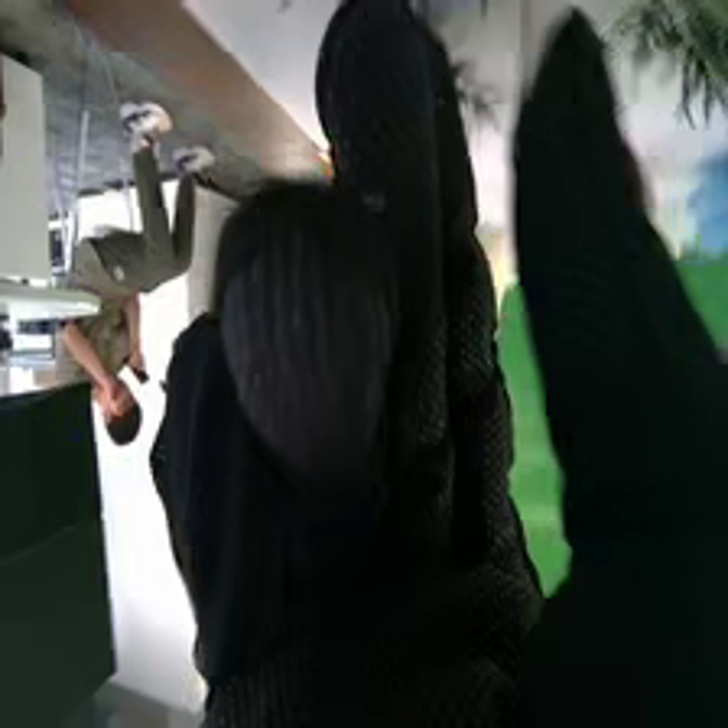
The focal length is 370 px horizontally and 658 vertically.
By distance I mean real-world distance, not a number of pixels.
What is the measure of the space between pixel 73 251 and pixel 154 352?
0.793 meters

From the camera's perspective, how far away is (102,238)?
2064 millimetres

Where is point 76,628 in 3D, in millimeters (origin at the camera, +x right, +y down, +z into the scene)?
(-548, 283, 685)

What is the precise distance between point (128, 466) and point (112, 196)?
1.246 meters

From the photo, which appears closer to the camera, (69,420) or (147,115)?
(69,420)

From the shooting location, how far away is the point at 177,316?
9.150ft

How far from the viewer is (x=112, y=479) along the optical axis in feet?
9.540

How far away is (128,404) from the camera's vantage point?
2.258 meters

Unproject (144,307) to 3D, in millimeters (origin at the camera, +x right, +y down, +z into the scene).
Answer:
(-1727, -237, 2827)

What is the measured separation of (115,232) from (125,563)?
5.277 ft

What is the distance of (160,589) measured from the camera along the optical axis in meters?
2.824

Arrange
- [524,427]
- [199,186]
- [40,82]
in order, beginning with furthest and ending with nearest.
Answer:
1. [199,186]
2. [40,82]
3. [524,427]

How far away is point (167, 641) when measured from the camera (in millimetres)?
2815

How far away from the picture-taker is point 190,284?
2776 millimetres

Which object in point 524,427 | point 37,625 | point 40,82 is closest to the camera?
point 37,625

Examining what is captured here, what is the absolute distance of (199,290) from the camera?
283.8 cm

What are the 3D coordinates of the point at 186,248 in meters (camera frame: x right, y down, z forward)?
(-1.159, -0.407, 2.345)

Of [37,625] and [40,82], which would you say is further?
[40,82]

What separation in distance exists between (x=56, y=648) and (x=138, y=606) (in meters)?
2.669

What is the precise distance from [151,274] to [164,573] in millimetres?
1403

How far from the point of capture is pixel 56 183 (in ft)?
8.742

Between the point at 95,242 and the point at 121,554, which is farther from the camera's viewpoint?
the point at 121,554

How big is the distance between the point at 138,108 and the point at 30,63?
1.474 feet
